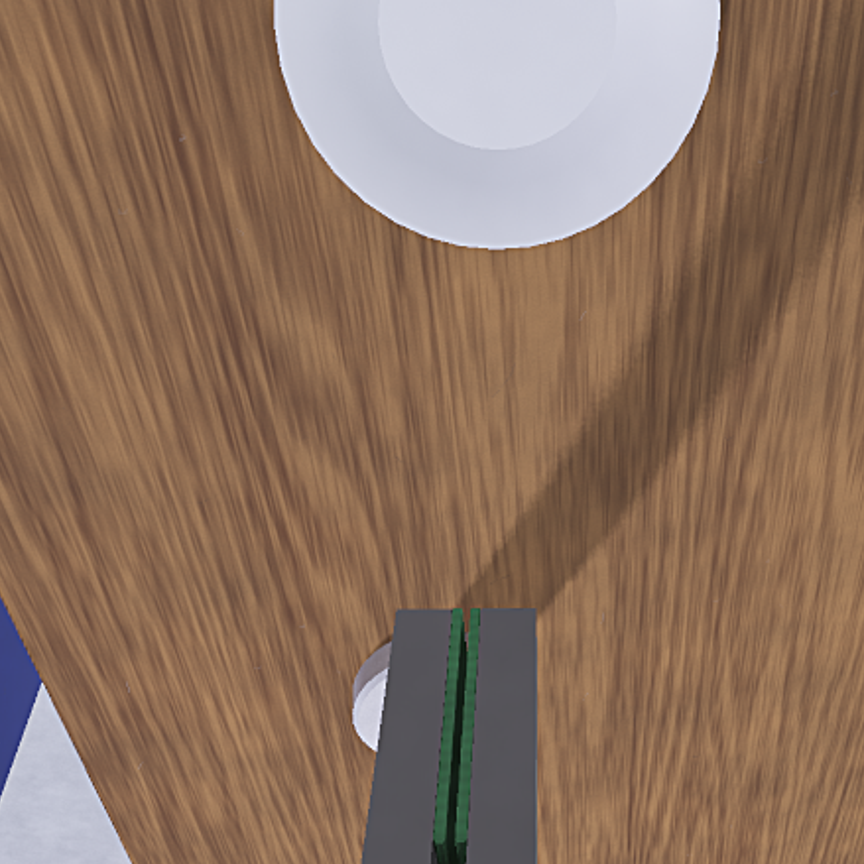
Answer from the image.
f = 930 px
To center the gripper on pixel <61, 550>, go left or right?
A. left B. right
A.
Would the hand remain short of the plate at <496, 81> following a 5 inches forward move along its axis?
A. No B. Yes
B.
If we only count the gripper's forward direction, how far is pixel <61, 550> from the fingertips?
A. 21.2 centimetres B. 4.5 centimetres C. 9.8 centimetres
A.
